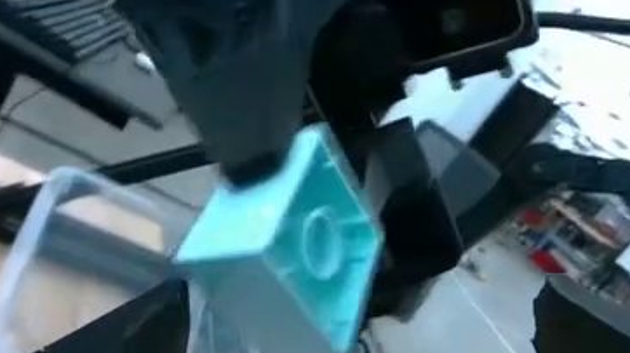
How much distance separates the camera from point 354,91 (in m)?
0.195

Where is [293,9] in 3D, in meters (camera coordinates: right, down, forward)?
(-0.005, -0.040, 0.137)

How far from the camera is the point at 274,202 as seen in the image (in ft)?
0.330

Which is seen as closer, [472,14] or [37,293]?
[472,14]

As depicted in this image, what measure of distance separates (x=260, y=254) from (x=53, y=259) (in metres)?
0.579

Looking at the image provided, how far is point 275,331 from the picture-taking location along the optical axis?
0.104 m

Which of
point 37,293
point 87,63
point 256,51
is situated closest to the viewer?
point 256,51

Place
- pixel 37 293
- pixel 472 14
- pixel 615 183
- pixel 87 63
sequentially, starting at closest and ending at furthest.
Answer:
pixel 472 14, pixel 37 293, pixel 615 183, pixel 87 63

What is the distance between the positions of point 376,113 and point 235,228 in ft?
0.387

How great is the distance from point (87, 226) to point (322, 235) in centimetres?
54.8

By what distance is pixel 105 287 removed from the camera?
2.035 ft

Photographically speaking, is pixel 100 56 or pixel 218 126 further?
pixel 100 56

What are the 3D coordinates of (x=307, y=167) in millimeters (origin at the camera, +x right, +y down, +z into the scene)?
(-1, -2, 106)

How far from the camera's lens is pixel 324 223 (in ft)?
0.359

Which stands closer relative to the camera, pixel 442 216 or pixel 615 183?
pixel 442 216

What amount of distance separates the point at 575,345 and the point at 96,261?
0.603 m

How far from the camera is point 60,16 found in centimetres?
112.9

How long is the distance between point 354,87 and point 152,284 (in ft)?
1.723

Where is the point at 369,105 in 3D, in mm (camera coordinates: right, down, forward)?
(19, -25, 201)

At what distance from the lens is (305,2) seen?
0.143 meters

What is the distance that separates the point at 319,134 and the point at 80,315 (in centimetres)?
53.0

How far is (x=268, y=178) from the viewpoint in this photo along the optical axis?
0.107m

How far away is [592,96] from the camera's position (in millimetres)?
4721
